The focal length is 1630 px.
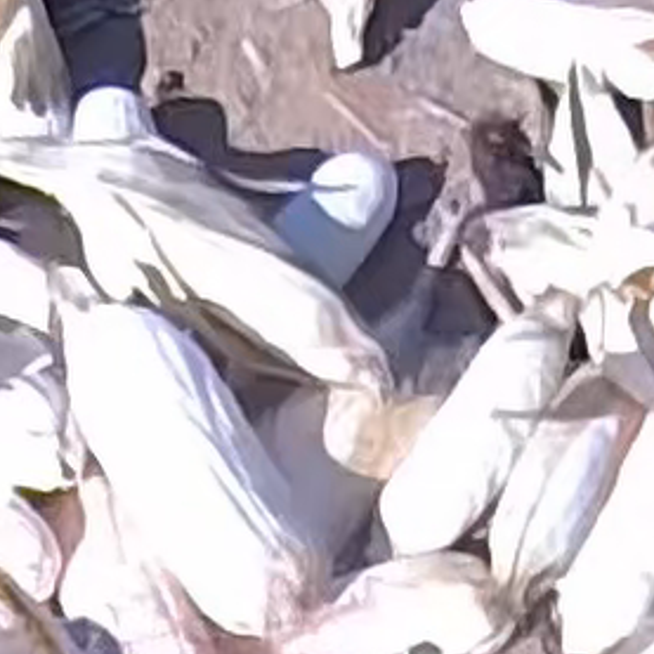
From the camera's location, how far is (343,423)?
0.88m

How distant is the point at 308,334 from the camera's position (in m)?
0.88

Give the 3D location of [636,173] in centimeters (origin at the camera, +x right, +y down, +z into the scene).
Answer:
(19.0, -9.4, 101.4)

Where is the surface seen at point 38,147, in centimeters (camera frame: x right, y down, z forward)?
(-16.8, -10.4, 95.2)

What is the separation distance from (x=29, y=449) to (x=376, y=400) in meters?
0.19

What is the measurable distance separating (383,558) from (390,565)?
1.7 cm

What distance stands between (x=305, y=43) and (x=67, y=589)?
0.49 metres

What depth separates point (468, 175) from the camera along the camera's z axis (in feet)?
3.48

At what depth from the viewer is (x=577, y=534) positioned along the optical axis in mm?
860

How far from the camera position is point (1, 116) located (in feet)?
3.39

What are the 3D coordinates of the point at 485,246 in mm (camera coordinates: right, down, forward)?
(97, -49, 1004)

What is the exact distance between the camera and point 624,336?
87.0cm

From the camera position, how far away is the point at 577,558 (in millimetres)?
863

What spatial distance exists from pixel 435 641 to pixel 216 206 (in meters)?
0.28

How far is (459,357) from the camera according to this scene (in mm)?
934

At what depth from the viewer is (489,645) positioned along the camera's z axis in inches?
33.47
